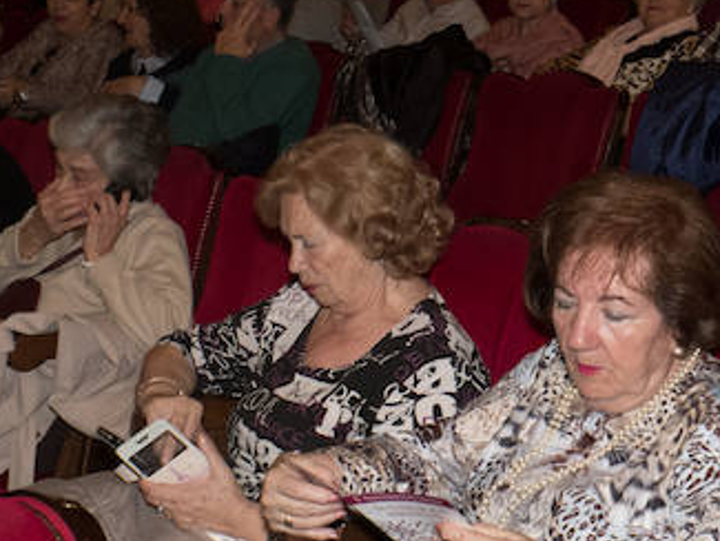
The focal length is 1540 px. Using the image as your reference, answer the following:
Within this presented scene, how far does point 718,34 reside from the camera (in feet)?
14.8

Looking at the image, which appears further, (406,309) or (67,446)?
(67,446)

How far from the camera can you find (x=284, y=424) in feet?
8.12

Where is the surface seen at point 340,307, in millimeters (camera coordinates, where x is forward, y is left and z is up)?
(2504, 32, -59)

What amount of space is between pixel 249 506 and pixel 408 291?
45 centimetres

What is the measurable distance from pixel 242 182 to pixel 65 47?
2.33 m

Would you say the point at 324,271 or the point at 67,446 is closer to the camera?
the point at 324,271

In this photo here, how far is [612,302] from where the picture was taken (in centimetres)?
194

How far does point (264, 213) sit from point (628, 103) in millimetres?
1711

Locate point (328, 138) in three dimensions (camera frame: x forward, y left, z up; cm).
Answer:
(254, 5, 22)

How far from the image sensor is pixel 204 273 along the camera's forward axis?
11.2ft

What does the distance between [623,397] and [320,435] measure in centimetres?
61

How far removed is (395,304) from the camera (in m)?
2.50

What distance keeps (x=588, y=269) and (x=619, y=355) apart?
0.12m

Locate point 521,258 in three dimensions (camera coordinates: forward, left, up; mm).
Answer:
(2681, -283, 21)

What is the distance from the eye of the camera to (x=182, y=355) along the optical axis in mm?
2838

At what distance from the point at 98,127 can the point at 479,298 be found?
913 millimetres

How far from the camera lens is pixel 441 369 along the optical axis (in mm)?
2379

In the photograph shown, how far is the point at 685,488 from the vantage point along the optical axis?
6.02 feet

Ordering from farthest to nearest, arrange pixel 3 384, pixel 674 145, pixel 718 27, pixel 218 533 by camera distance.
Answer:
1. pixel 718 27
2. pixel 674 145
3. pixel 3 384
4. pixel 218 533

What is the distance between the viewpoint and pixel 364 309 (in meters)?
2.49

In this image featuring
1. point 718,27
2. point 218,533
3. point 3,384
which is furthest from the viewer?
point 718,27

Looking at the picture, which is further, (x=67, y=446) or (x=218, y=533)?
(x=67, y=446)
